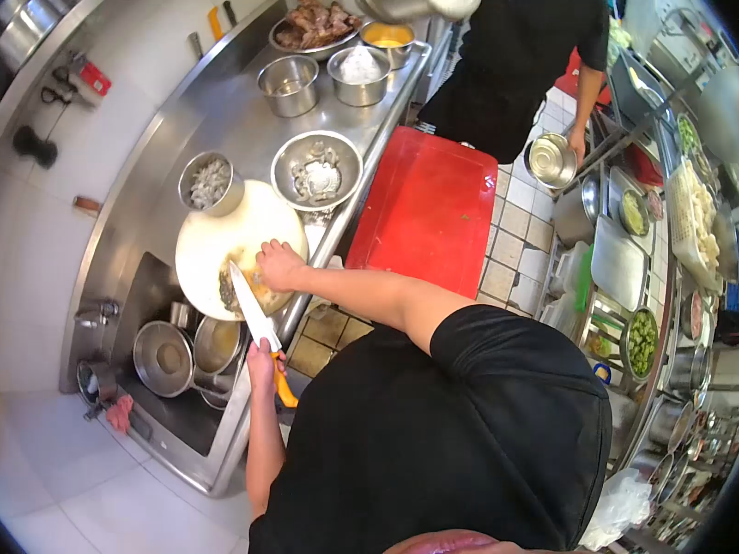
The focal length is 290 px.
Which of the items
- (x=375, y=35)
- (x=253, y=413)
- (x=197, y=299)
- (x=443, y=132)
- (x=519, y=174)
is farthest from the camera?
(x=519, y=174)

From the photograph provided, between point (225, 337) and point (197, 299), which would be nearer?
point (197, 299)

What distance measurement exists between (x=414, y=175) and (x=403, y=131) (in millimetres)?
249

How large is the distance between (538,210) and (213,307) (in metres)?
1.81

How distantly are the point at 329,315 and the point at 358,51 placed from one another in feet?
4.00

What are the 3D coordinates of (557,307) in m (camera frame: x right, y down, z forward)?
(0.924, 0.162, 1.177)

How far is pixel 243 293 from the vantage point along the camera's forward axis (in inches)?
24.37

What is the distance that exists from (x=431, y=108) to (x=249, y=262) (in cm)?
93.4

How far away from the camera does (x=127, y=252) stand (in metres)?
0.71

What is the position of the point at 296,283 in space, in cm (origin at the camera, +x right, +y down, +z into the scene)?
(-13.8, 1.2, 52.9)

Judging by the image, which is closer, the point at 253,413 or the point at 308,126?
the point at 253,413

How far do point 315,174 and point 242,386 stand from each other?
0.64 meters

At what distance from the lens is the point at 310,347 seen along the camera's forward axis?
4.926ft

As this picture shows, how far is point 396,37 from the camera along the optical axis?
74.9cm

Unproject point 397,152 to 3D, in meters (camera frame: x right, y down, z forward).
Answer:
(0.114, -0.483, 1.035)

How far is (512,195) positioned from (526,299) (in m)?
0.65

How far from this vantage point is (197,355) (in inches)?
35.77

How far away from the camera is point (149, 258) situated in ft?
2.67

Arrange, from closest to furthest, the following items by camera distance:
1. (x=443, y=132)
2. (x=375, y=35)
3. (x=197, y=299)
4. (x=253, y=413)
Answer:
(x=253, y=413) < (x=197, y=299) < (x=375, y=35) < (x=443, y=132)

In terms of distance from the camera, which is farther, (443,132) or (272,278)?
(443,132)

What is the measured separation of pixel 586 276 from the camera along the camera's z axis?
1098mm

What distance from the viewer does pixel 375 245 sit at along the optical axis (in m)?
0.98

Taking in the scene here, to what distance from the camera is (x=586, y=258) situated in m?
1.13
